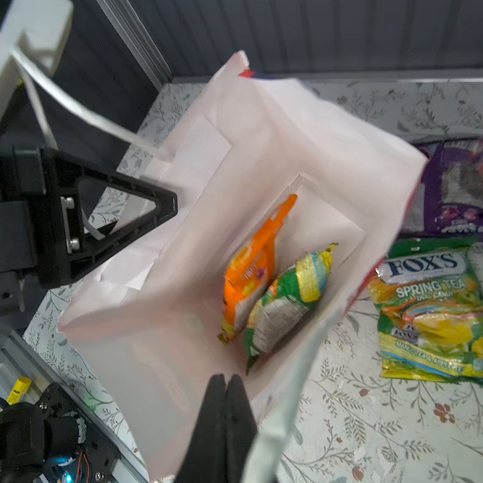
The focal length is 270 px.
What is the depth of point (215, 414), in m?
0.07
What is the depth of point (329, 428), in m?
0.34
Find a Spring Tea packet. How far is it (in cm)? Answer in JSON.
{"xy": [440, 318], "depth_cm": 30.6}
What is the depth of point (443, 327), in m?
0.30
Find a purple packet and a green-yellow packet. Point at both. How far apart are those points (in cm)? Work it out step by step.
Purple packet: pixel (452, 188), depth ~ 34.4 cm
Green-yellow packet: pixel (289, 301), depth ~ 24.3 cm
Gap in the image plane ~ 25.7 cm
Depth gap = 34.4 - 24.3 = 10.1 cm
Straight-line distance = sqrt(gap in the image plane**2 + depth gap**2) = sqrt(25.7**2 + 10.1**2) = 27.6 cm
